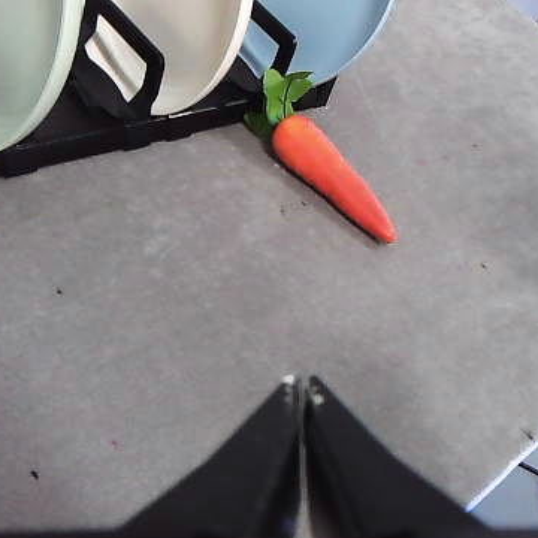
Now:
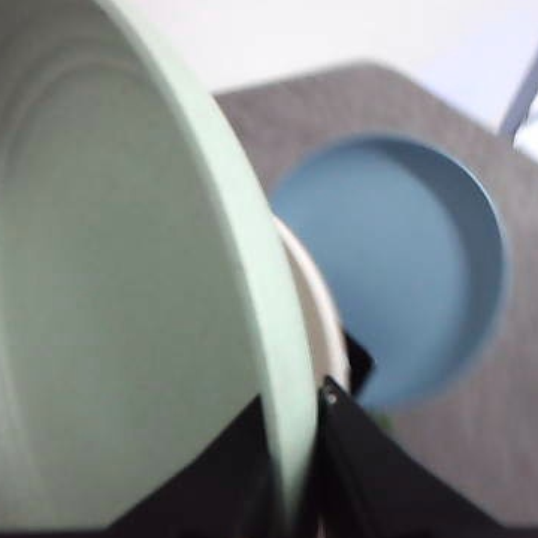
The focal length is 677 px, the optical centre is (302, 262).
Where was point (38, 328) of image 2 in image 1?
out of view
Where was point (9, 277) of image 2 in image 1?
out of view
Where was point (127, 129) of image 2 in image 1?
out of view
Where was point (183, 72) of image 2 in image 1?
out of view
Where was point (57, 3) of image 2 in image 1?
out of view
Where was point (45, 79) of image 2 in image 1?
out of view
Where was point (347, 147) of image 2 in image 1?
out of view
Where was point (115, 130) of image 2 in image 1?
out of view
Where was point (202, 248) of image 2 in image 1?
out of view
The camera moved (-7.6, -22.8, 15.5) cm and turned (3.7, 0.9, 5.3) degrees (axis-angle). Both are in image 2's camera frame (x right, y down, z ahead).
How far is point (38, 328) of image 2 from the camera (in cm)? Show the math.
In image 1: out of view, so can't triangulate
Estimated depth ≈ 22.2 cm
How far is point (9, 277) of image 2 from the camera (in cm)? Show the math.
In image 1: out of view, so can't triangulate
Estimated depth ≈ 23.0 cm
